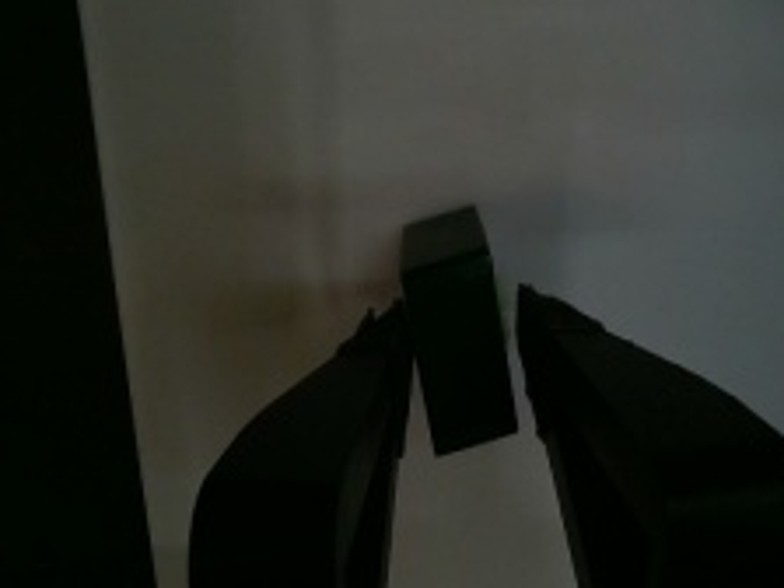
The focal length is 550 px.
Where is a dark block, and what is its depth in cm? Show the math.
Location: (456, 337)
Edge pixels: (409, 338), (502, 322)
Size in the image = √((502 - 409)² + (338 - 322)²) = 94 px
True size ≈ 2.1 cm
Depth = focal length · true size / size in the image = 550 · 2.1 / 94 = 12.3 cm
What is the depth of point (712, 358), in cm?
17.0
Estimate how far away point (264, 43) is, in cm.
14.7
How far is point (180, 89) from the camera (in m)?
0.149
